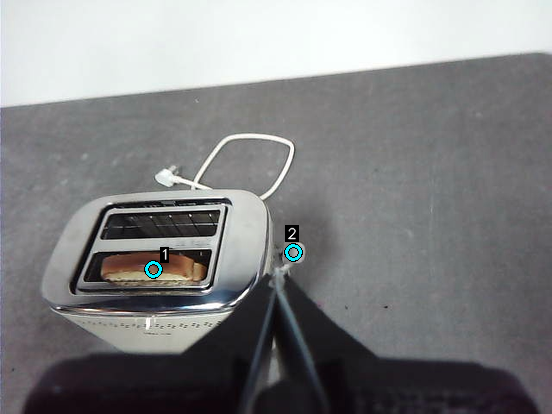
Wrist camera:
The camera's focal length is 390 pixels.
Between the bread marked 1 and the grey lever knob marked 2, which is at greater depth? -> I think the grey lever knob.
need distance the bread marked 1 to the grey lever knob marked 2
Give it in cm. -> Roughly 15.5 cm.
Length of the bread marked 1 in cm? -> Best guess, 9.9 cm.
